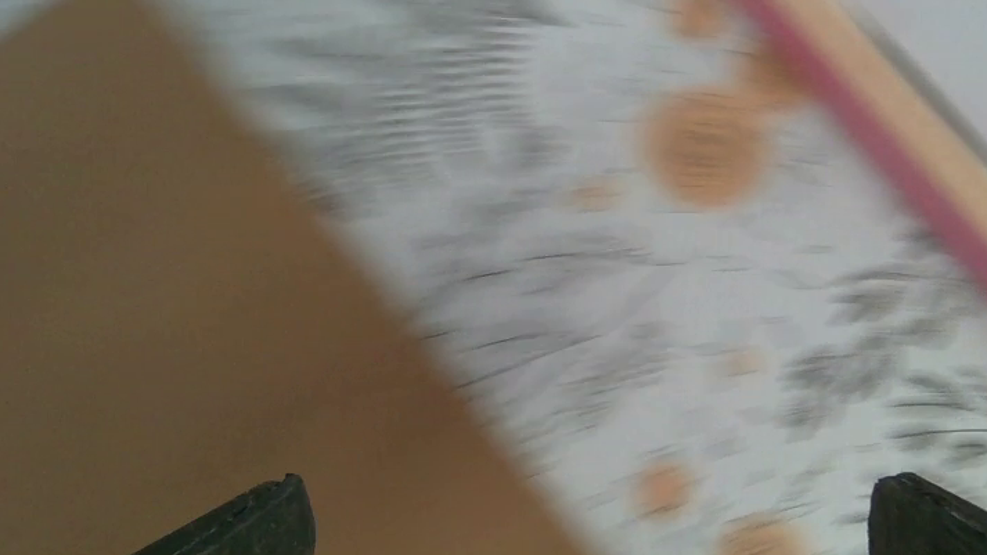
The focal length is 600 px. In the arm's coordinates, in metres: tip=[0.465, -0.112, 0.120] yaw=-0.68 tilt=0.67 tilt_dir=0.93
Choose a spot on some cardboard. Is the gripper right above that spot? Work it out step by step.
Cardboard: pixel (208, 364)
Spot straight below the gripper: (598, 474)
Error right in the image ≈ -0.135 m
Error up in the image ≈ 0.038 m
Image right, in the arm's axes = (cos(yaw), sin(yaw)) = (cos(-0.68), sin(-0.68)) = (0.778, -0.629)
Image up, in the arm's axes = (-sin(yaw), cos(yaw)) = (0.629, 0.778)
Move = error right × image right + error up × image up = -0.135 × (0.778, -0.629) + 0.038 × (0.629, 0.778) = (-0.081, 0.114) m
Target = tip + move = (0.465, -0.112) + (-0.081, 0.114) = (0.384, 0.002) m
Distance to move = √((-0.081)² + 0.114²) = 0.140 m
Lined up (within 0.02 m)? 0.140 ≥ 0.02, so no
